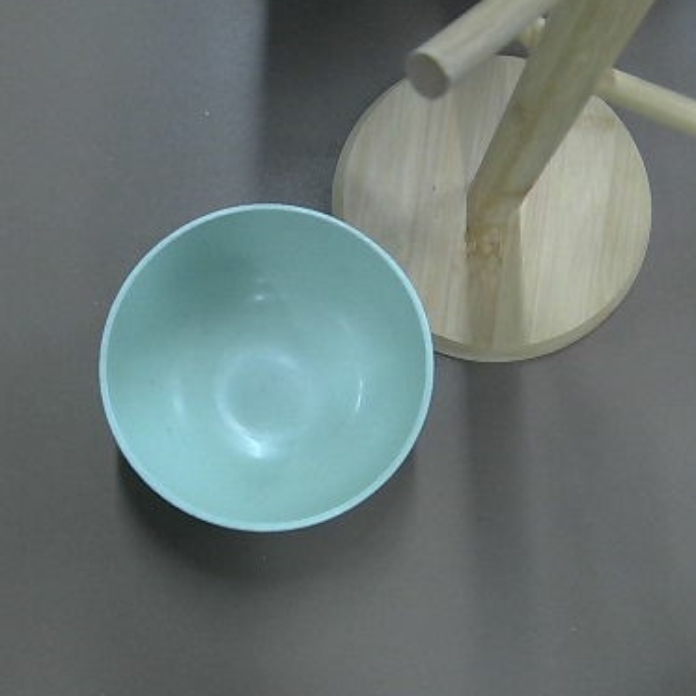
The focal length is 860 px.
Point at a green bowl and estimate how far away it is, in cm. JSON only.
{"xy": [267, 362], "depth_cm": 39.6}
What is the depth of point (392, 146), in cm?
41.3
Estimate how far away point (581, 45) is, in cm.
25.3
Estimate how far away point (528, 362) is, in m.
0.403
